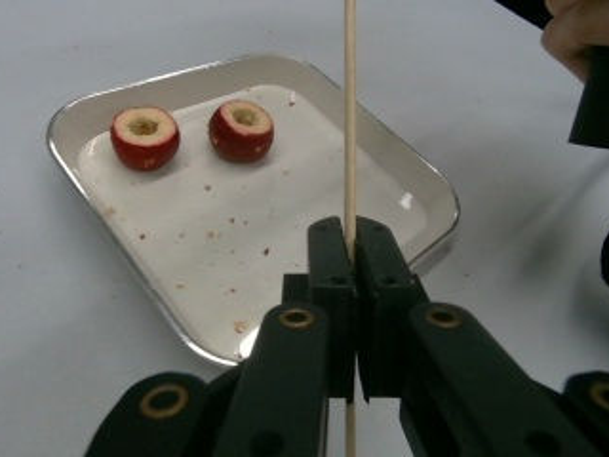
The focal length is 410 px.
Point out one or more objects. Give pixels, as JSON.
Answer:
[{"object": "skewer", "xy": [349, 115]}]

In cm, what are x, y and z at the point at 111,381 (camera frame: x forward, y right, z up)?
(13.5, -6.4, -5.1)

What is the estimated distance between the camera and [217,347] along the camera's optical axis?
5.81 inches

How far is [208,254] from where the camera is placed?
170 mm

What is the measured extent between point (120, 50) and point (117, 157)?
98 millimetres

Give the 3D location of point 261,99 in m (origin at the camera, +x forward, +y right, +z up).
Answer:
(0.240, -0.025, 0.075)

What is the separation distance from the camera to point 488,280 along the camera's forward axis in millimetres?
202

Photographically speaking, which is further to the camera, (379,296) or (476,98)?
(476,98)

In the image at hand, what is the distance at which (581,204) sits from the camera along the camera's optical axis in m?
0.259

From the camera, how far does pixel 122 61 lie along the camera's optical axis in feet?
0.772

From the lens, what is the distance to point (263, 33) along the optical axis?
0.293 m

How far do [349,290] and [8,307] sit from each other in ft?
0.430

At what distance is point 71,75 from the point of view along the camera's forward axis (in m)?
0.218

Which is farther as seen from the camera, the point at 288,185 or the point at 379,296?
the point at 288,185

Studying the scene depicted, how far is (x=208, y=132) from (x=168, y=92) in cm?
3.5

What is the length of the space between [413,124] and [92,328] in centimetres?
21.7

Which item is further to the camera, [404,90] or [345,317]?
[404,90]

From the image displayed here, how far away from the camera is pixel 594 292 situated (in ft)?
0.705
